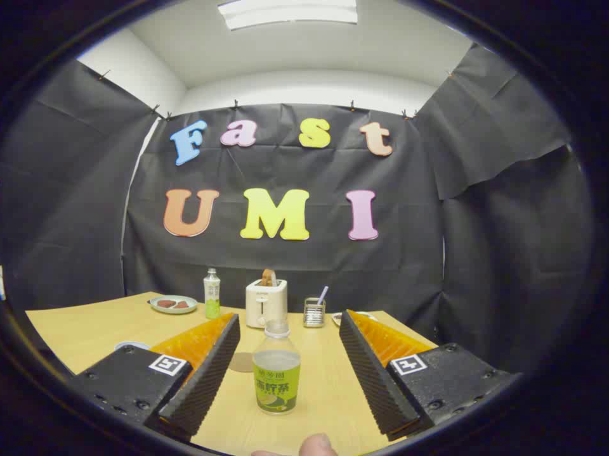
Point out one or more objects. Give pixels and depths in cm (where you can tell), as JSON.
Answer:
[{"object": "bottle", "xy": [276, 375], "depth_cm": 17.6}, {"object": "desk", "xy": [90, 329]}]

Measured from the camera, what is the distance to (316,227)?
3.185 ft

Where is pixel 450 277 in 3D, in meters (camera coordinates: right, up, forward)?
(0.692, -0.261, 0.751)

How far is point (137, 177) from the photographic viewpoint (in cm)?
92.2

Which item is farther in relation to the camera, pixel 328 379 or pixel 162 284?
pixel 162 284

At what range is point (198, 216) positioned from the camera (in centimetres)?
94.0

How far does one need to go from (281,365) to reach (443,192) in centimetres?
108.5

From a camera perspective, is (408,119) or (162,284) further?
(408,119)

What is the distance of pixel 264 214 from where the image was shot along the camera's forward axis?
38.43 inches

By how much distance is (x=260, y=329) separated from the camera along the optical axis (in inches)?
22.08

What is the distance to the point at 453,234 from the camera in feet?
2.558

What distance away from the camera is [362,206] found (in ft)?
3.240

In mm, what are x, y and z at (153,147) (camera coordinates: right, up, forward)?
(-1005, 637, 990)

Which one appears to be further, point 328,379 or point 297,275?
point 297,275

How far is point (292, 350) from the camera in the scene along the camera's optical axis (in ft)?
0.649

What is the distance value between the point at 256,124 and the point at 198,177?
0.512 metres

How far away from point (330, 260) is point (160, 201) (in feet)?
3.244

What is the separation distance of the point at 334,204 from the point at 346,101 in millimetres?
934
